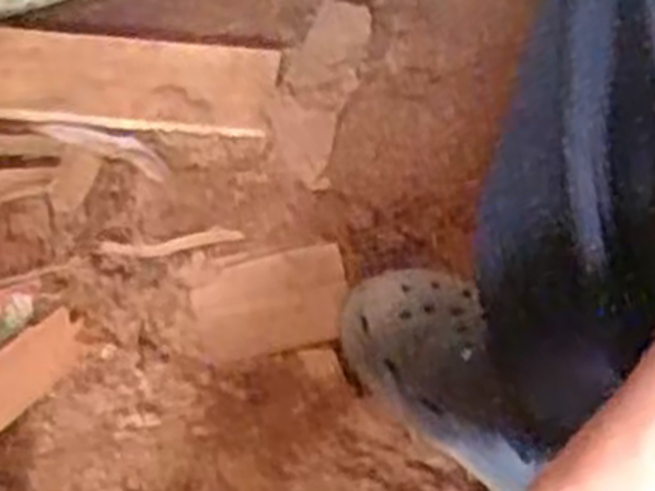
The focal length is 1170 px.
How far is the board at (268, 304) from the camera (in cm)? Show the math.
Endpoints: (193, 322), (348, 287)
Actual span ≈ 11.0 cm
Apparent span = √((348 − 193)² + (322 − 287)²) = 159 px
Depth = focal length × actual span / apparent span = 1170 × 11.0 / 159 = 80.9 cm
